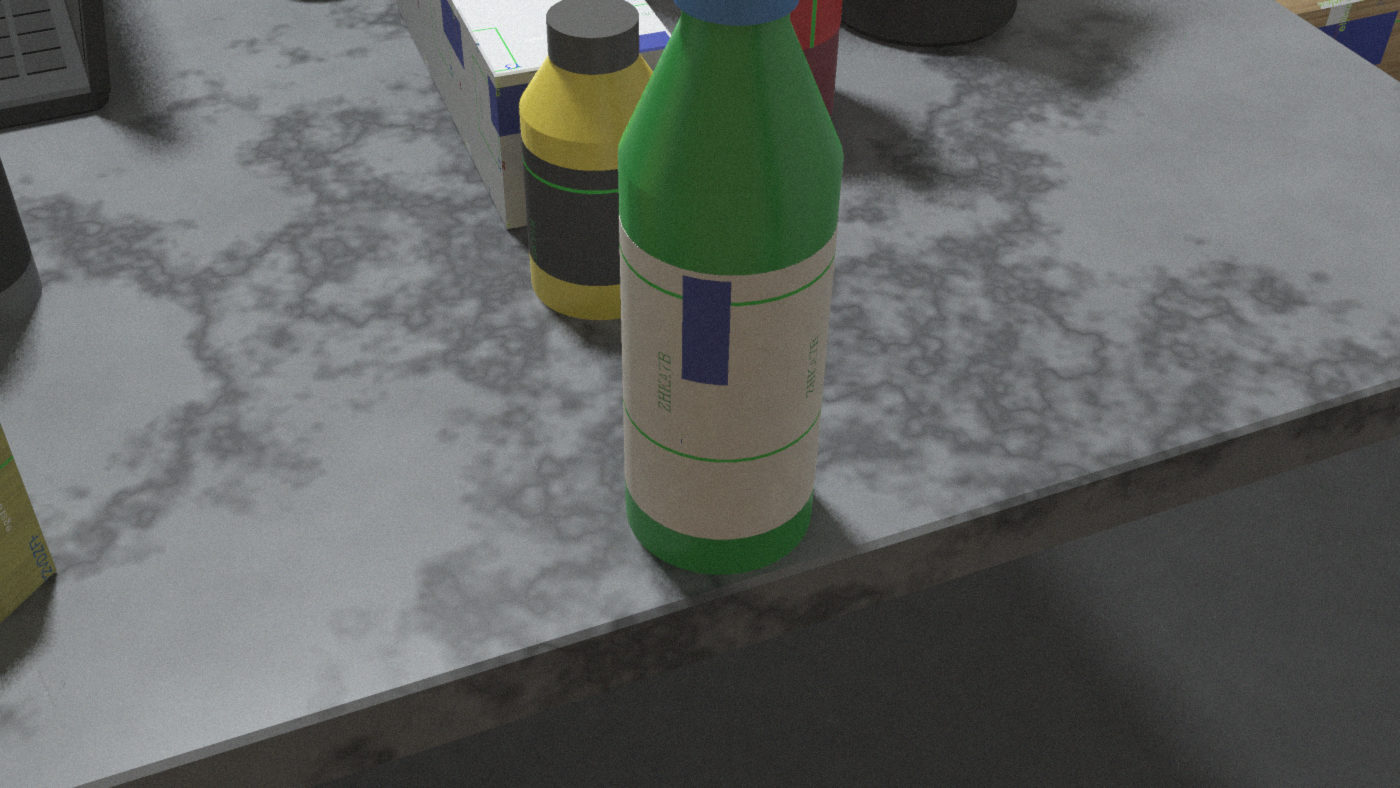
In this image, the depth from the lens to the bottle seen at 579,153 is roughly forty-nine centimetres.
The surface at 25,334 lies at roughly fifty-three centimetres from the camera.
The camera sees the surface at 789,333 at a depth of thirty-nine centimetres.
